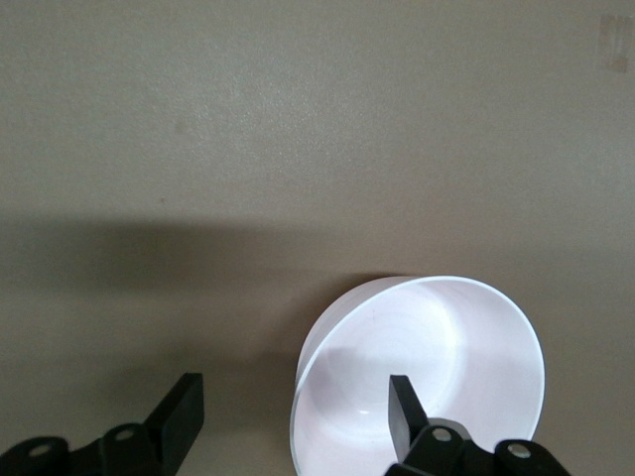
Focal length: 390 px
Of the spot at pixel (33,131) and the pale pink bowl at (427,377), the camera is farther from the pale pink bowl at (427,377).
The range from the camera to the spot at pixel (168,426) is 11.9 centimetres.
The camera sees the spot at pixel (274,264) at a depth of 18.3 centimetres.
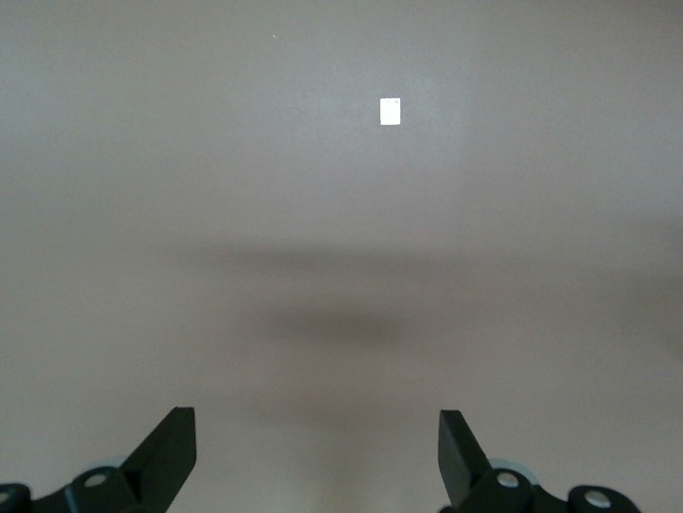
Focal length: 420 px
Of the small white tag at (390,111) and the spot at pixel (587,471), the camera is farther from the spot at pixel (587,471).
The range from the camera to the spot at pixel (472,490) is 10.9 centimetres.
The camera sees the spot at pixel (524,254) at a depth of 53.5 centimetres.
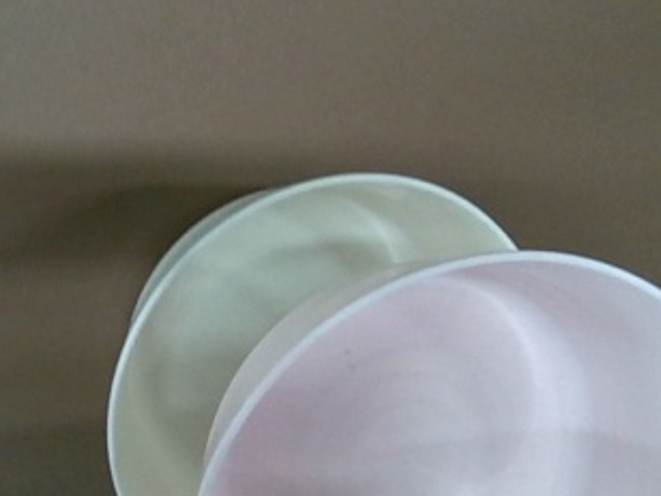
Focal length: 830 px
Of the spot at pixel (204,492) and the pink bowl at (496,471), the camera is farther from the pink bowl at (496,471).
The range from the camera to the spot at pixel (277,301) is 24.1 centimetres.
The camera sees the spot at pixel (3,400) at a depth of 22.3 centimetres.
